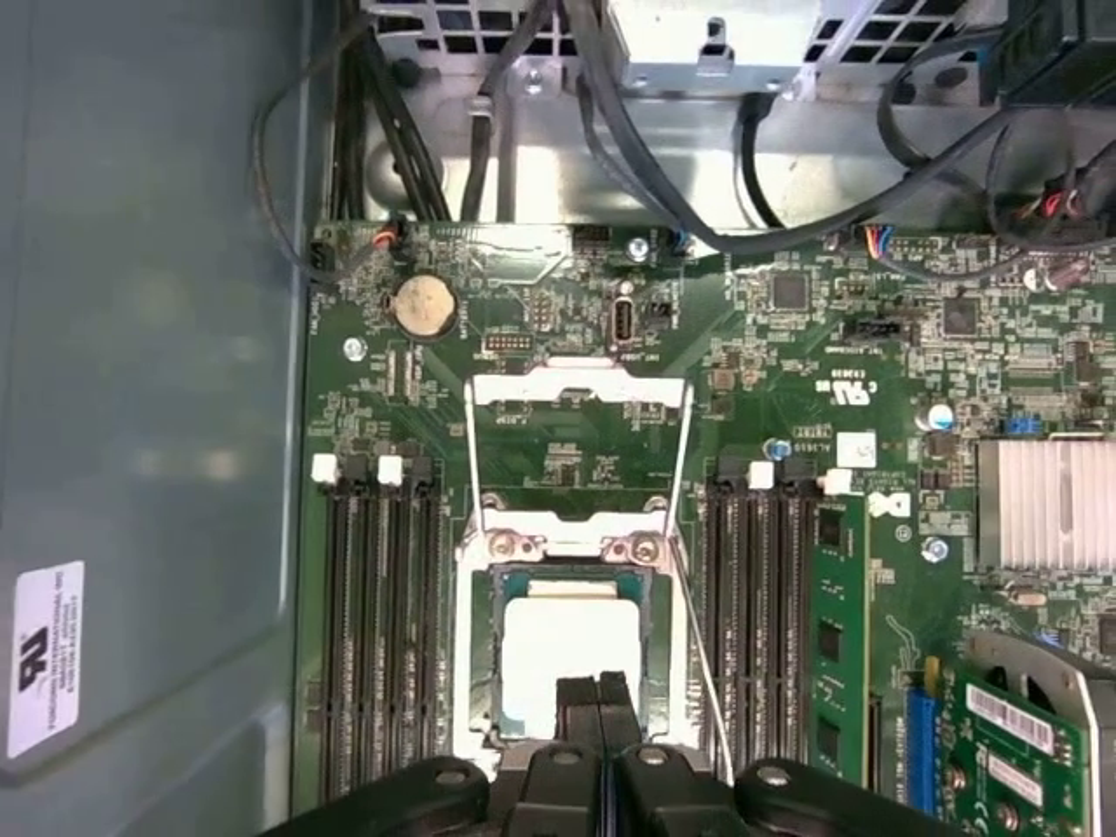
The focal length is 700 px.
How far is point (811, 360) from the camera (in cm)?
23.2
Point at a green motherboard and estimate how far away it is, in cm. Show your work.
Location: (761, 428)
Edges: (301, 516), (978, 523)
Apparent span = √((978 - 301)² + (523 - 516)²) = 677 px
True span ≈ 22.4 cm
Distance = focal length · true span / apparent span = 700 · 22.4 / 677 = 23.2 cm
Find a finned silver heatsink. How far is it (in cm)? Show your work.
Location: (1048, 492)
Edges: (1047, 442), (1047, 569)
Apparent span = 569 - 442 = 127 px
True span ≈ 4.1 cm
Distance = focal length · true span / apparent span = 700 · 4.1 / 127 = 22.6 cm
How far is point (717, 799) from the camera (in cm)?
9.5
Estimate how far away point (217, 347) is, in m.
0.176
